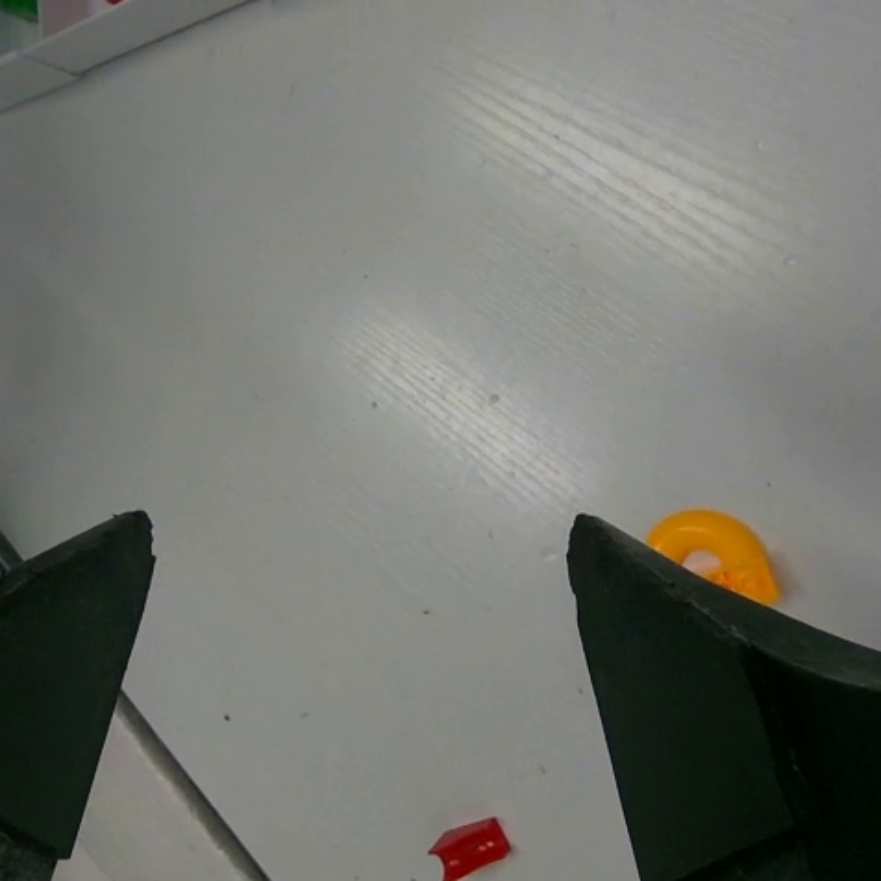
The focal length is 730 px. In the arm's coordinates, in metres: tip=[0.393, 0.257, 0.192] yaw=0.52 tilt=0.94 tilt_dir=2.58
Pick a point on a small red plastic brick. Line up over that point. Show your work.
Small red plastic brick: pixel (469, 846)
Where the gripper would land: (608, 455)
Gap right in the image ≈ -0.058 m
Gap up in the image ≈ -0.187 m
Image right, in the arm's axes = (cos(yaw), sin(yaw)) = (cos(0.52), sin(0.52)) = (0.868, 0.497)
Image up, in the arm's axes = (-sin(yaw), cos(yaw)) = (-0.497, 0.868)
Move = gap right × image right + gap up × image up = -0.058 × (0.868, 0.497) + (-0.187) × (-0.497, 0.868) = (0.043, -0.191) m
Target = tip + move = (0.393, 0.257) + (0.043, -0.191) = (0.436, 0.066) m
Distance to move = √(0.043² + (-0.191)²) = 0.196 m
Lined up to begin with (within 0.02 m)? 0.196 ≥ 0.02, so no
